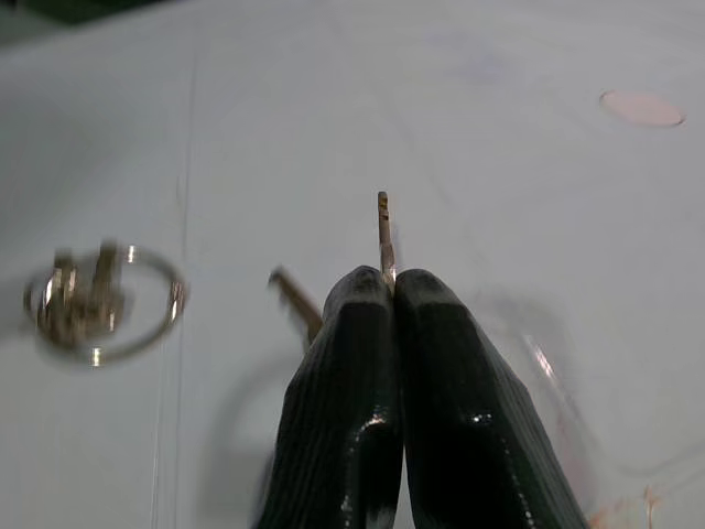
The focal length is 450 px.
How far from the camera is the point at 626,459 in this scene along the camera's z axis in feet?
0.393

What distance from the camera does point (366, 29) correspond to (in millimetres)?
355

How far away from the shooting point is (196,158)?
210mm

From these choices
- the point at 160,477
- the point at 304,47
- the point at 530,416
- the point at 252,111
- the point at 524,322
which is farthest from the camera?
the point at 304,47

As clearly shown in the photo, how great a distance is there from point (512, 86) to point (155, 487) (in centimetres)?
28.9

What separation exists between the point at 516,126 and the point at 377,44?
13.8cm

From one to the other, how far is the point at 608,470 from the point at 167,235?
162 millimetres

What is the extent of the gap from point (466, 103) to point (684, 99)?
0.484ft

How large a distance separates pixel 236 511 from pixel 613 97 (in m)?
0.311

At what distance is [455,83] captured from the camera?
0.286 meters

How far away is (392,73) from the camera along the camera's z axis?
293 millimetres

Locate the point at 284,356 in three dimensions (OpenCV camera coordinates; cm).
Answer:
(-2.0, 2.9, 13.6)

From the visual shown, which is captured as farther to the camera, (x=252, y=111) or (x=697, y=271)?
(x=252, y=111)

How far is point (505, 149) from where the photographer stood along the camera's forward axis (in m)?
0.231

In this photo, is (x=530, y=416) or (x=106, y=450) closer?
(x=530, y=416)

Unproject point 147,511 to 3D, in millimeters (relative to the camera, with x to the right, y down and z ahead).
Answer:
(-49, 59, 106)

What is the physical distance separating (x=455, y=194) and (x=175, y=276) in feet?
0.398

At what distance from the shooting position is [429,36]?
0.349 meters

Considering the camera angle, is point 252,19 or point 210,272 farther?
point 252,19

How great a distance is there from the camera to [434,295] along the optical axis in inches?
3.13

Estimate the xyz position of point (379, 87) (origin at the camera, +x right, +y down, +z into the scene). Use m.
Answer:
(0.017, -0.108, 0.276)

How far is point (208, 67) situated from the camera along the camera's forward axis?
11.26 inches

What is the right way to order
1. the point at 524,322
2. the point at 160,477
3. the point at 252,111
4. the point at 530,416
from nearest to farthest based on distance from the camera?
the point at 530,416
the point at 160,477
the point at 524,322
the point at 252,111
